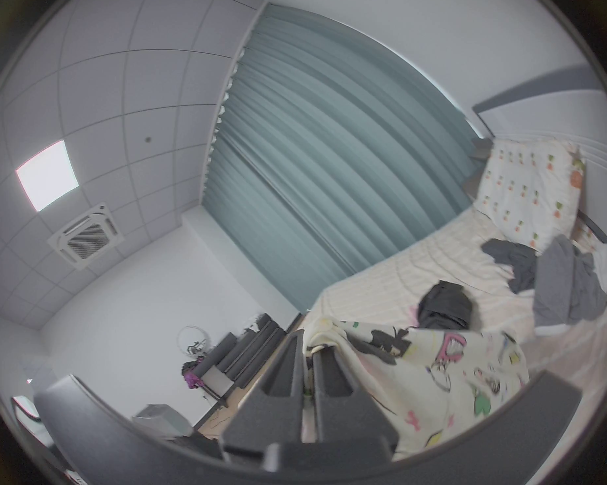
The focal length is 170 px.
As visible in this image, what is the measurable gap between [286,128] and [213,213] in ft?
7.424

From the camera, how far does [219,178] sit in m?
2.386

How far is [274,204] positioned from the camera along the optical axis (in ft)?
6.645

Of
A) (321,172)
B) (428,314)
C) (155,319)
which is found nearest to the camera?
(428,314)

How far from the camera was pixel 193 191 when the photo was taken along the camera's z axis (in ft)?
8.577

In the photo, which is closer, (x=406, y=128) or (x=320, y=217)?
(x=406, y=128)

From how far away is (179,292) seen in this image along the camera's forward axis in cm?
244.8

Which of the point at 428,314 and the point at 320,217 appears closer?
the point at 428,314

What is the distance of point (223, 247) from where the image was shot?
294.4cm

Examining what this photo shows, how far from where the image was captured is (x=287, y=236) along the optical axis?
7.205ft

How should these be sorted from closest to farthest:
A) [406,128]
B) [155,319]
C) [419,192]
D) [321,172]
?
[406,128] → [419,192] → [321,172] → [155,319]

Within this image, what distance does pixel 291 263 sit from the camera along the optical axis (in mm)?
2423

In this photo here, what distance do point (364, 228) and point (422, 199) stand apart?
0.583 m

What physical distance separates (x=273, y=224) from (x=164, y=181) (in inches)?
68.48

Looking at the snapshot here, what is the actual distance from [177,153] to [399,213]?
269.6 cm

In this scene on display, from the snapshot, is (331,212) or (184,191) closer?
(331,212)

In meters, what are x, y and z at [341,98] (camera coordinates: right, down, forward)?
(0.306, -1.155, 1.092)

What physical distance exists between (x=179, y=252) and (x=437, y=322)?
3602 millimetres

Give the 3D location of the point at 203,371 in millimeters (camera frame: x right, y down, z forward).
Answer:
(-1420, 1820, 1816)

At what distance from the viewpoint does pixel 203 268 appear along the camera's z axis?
2825 millimetres

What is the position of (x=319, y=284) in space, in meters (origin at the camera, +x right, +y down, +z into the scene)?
(0.226, 0.580, 2.317)

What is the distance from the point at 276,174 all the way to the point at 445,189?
1.626 metres

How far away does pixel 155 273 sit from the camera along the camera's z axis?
2.371 m
